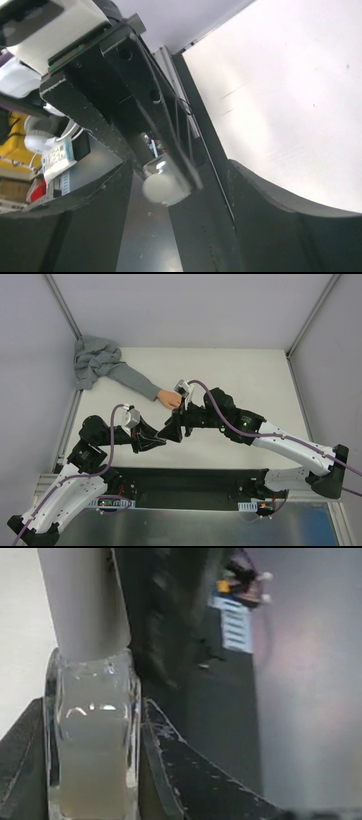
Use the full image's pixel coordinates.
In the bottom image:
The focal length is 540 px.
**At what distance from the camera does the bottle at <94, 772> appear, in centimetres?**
13 centimetres

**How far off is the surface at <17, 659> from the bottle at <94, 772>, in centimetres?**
37 centimetres

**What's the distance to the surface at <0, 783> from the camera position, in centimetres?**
9 centimetres

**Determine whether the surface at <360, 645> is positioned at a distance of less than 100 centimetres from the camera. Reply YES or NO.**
YES

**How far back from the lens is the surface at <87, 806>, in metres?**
0.13 metres

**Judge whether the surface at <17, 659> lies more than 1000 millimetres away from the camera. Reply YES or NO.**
NO

